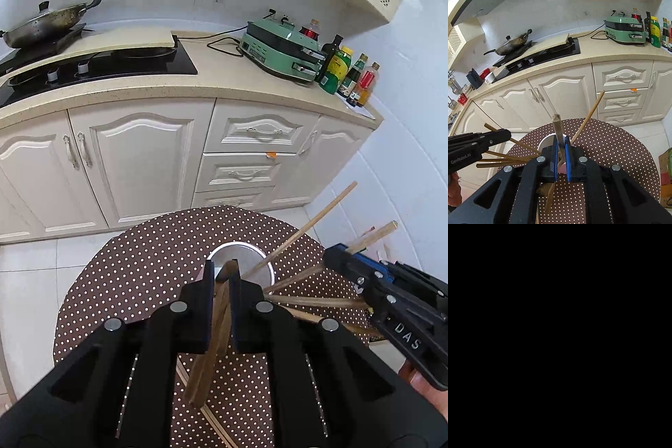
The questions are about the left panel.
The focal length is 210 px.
> distance camera the bottles at column 336, row 69
60.6 cm
> Of the table at column 137, row 262 and the spot at column 202, row 299, which has the smaller depth?
the spot at column 202, row 299
> Find which of the spot at column 94, row 245 and the cup at column 247, row 247 lies farther from the camera.
the spot at column 94, row 245
> Between the spot at column 137, row 63 and the spot at column 160, row 174, how much farther out is the latter?
27.1 cm
> With the spot at column 202, row 324 as zero, what's the depth of the spot at column 125, row 265?
22.2 cm
> Can you tell how far the spot at column 374, row 254 is from the camera?
76.3 cm
> Measure how far the spot at column 94, row 245 and the cup at column 247, row 247 are from each other.
96.8 cm
